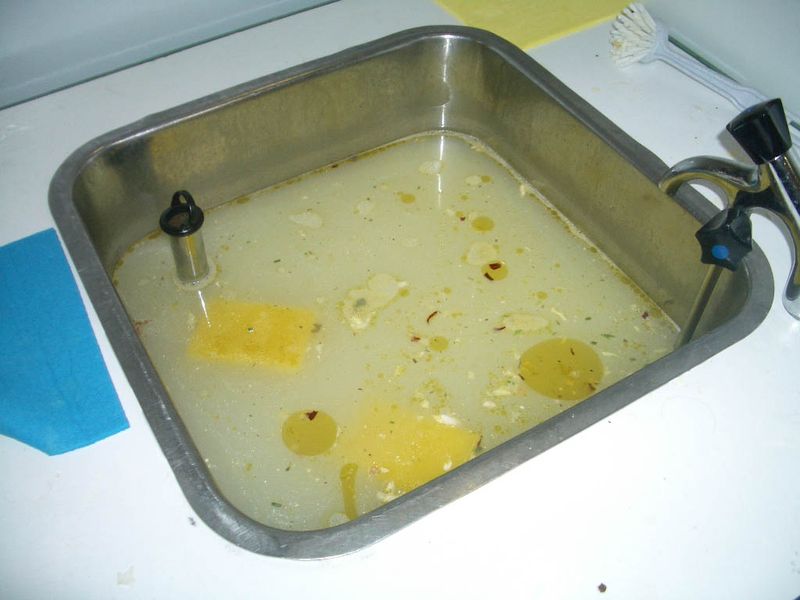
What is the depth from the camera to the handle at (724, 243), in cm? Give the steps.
Edges: (732, 208), (732, 271)
Physical span across the line of sight ≈ 4.5 cm
Span in pixels = 271 - 208 = 63 px
Focal length ≈ 810 px
Depth = focal length × physical span / span in pixels = 810 × 4.5 / 63 = 57.9 cm
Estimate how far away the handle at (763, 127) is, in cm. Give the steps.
Edges: (726, 130), (782, 102)
Physical span across the line of sight ≈ 4.2 cm
Span in pixels = √((782 - 726)² + (130 - 102)²) = 63 px
Depth = focal length × physical span / span in pixels = 810 × 4.2 / 63 = 54.0 cm
